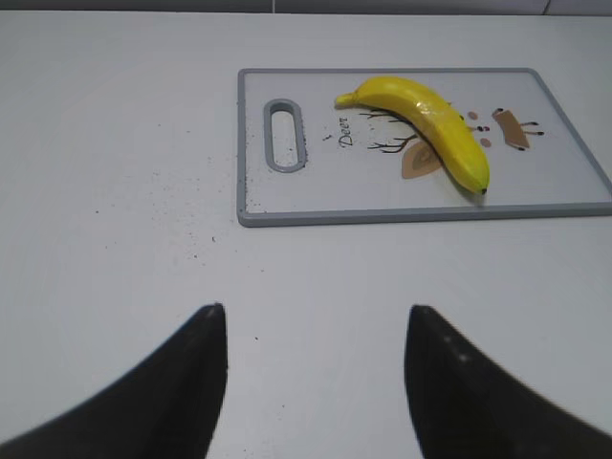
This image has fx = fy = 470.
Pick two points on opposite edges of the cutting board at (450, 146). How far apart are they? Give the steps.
True size ≈ 35.4 cm
Opposite edges: (238, 148), (587, 146)
Apparent size = √((587 - 238)² + (148 - 146)²) = 349 px
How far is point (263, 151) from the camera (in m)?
0.47
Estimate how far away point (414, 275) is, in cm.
38.5
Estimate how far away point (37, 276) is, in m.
0.38
